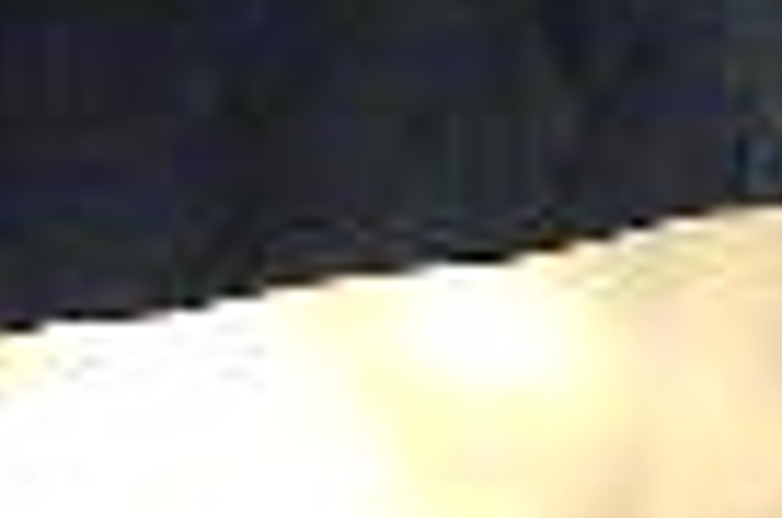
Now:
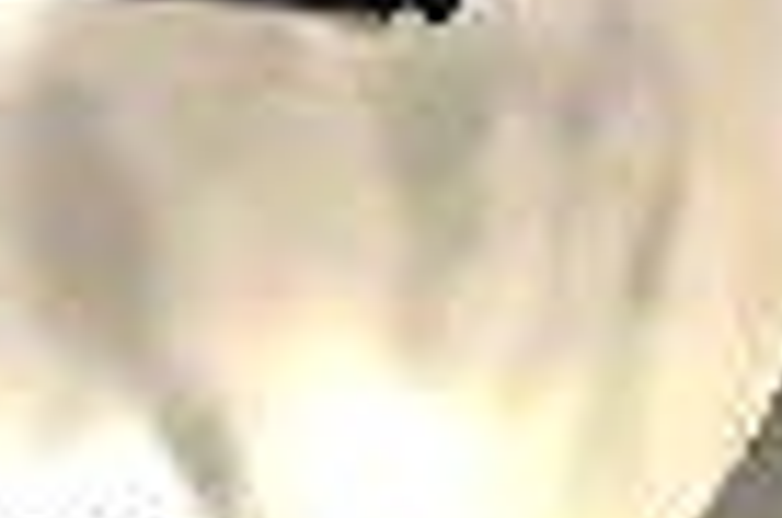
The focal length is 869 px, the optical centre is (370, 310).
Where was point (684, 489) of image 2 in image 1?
out of view
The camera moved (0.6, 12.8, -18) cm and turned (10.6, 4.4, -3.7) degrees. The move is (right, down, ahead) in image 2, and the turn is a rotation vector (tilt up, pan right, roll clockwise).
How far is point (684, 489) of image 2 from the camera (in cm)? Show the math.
In image 1: out of view, so can't triangulate
Estimated depth ≈ 52.8 cm
